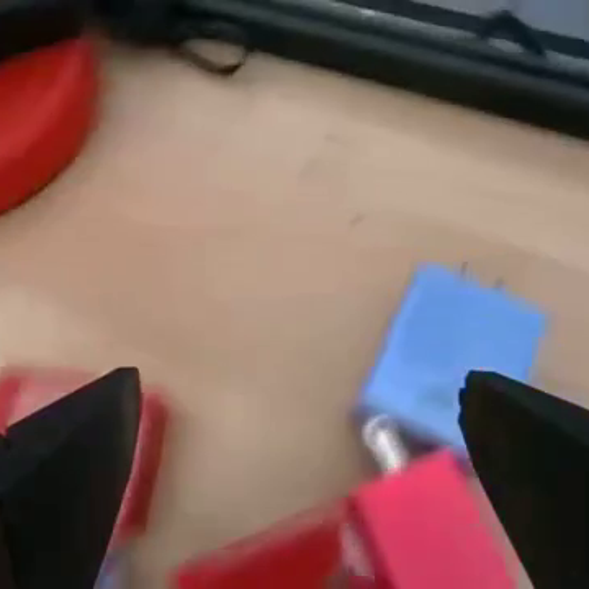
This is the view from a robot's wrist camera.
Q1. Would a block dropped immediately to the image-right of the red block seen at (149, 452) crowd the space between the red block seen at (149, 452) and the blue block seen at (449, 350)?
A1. yes

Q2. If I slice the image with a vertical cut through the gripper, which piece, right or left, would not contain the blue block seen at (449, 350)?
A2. left

